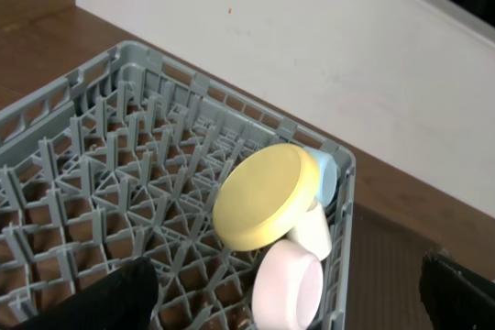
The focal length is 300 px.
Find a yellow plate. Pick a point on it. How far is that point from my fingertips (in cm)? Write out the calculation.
Where the fingertips would meet: pixel (282, 271), depth ≈ 9.5 cm
Yellow plate: pixel (269, 187), depth ≈ 41.2 cm
Forward = object depth − fingertip depth = 41.2 − 9.5 = 31.7 cm
Right of the fingertips ≈ -2.0 cm
Down from the fingertips ≈ -0.4 cm
Total distance = √(forward² + right² + down²) = √(31.7² + (-2.0)² + (-0.4)²) = 31.8 cm
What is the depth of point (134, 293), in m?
0.08
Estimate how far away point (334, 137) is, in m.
0.79
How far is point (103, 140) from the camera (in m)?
0.49
